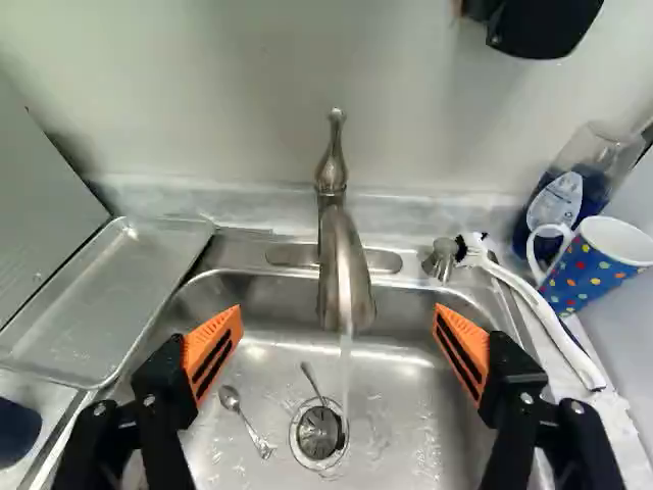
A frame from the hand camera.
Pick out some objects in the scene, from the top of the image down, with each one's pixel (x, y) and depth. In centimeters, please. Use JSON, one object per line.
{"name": "blue dish soap bottle", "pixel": [582, 180], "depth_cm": 32.8}
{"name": "blue polka dot mug", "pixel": [603, 252], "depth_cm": 29.0}
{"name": "white dish brush", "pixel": [472, 252], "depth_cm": 42.0}
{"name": "metal faucet", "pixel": [345, 300], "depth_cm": 19.9}
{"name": "metal baking tray", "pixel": [80, 330], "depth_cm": 37.1}
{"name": "metal spoon", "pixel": [305, 366], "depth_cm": 53.6}
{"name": "metal spoon", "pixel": [229, 396], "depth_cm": 49.6}
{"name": "stainless steel sink", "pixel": [412, 426], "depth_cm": 46.1}
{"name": "metal sink strainer", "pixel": [318, 435], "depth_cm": 46.5}

